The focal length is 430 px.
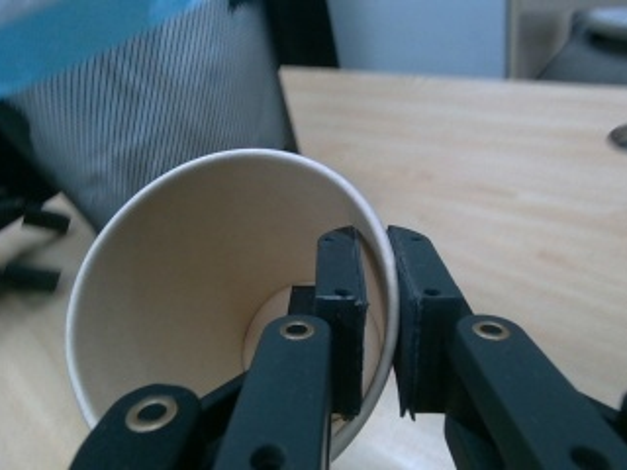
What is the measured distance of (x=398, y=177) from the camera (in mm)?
378

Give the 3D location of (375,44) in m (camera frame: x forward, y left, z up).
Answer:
(1.736, -0.256, 0.787)

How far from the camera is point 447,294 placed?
0.249ft

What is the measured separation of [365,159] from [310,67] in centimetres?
133.7

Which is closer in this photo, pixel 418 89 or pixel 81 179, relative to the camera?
pixel 81 179

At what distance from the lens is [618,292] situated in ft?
0.77

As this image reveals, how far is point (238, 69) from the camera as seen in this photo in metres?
0.30

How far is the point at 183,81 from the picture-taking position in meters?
0.28

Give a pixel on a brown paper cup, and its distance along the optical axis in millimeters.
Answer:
(214, 294), 168 millimeters

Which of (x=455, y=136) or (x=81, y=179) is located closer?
(x=81, y=179)

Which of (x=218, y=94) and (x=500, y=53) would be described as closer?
(x=218, y=94)

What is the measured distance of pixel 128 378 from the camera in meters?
0.12

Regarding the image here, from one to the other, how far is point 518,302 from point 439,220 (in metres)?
0.09

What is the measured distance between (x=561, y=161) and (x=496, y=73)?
4.467 feet

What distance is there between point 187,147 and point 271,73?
91 mm

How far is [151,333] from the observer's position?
0.452 ft

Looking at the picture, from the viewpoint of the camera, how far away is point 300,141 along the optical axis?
48.1cm

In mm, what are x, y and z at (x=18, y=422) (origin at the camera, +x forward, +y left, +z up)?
(294, 197, -126)
